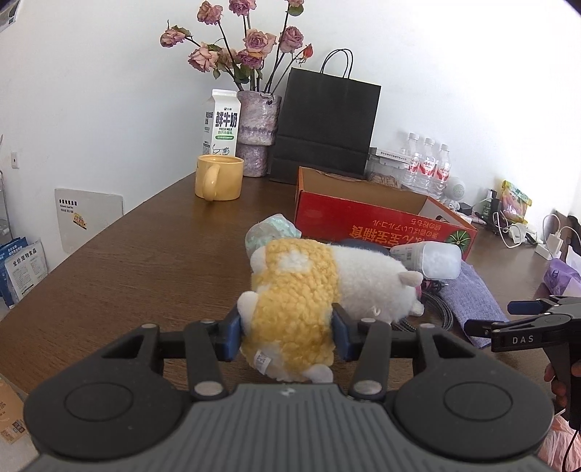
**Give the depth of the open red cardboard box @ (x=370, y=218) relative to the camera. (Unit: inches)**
15.7

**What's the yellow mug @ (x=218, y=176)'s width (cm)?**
9.3

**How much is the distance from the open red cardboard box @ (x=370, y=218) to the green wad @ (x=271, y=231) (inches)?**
7.1

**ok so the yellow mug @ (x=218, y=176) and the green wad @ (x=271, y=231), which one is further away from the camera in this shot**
yellow mug

